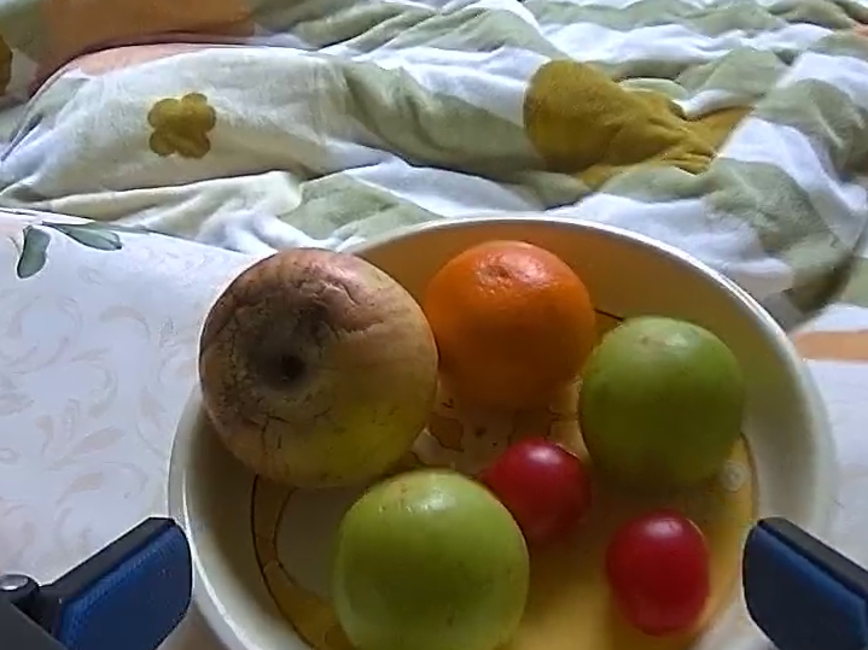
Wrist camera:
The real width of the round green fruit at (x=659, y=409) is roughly five centimetres.
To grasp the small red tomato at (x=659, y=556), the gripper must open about three centimetres.
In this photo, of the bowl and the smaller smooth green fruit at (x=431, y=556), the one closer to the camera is the smaller smooth green fruit.
